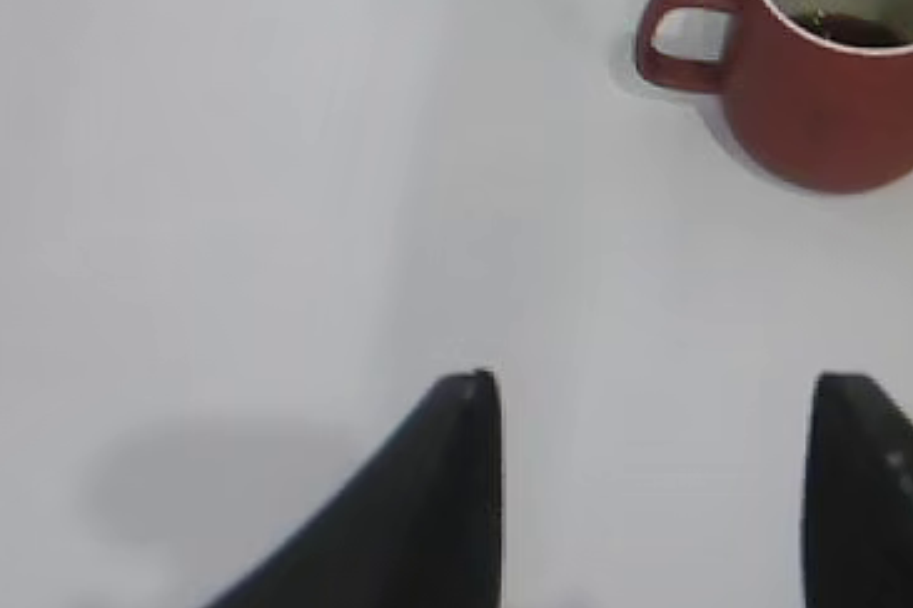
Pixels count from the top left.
1. Hey, is the hand aimed at the red cup to within about 5 cm? Write 1 for yes and 0 for no.
0
2. What's the z-distance of the red cup from the camera? (Unit: cm)
42.2 cm
